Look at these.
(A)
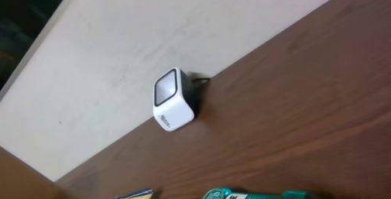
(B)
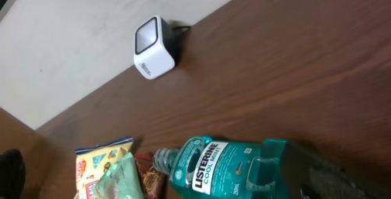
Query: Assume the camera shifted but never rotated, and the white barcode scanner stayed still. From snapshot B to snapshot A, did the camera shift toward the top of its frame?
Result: Yes
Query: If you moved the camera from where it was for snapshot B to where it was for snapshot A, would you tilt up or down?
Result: Up
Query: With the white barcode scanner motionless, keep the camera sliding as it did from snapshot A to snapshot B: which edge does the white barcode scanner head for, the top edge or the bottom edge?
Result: The top edge
